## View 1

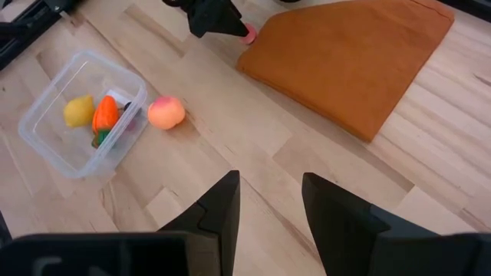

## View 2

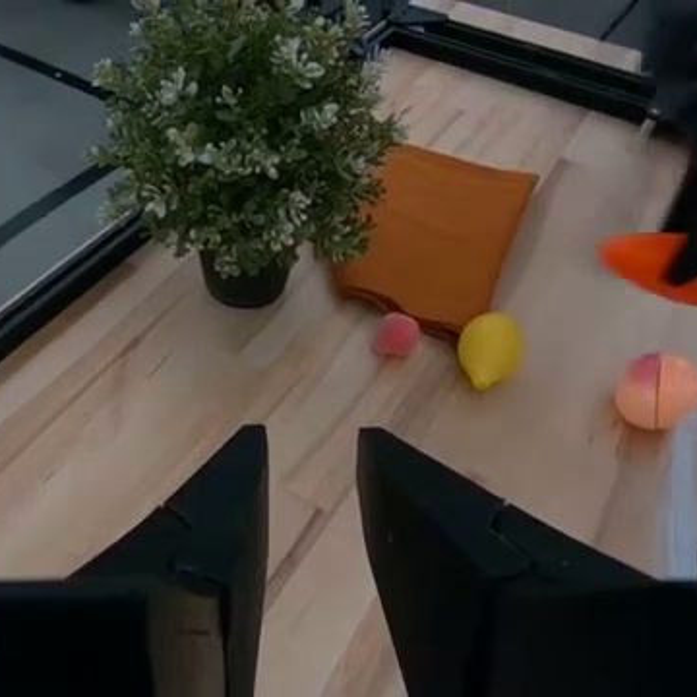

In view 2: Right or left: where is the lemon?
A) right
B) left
A) right
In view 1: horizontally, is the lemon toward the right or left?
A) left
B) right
A) left
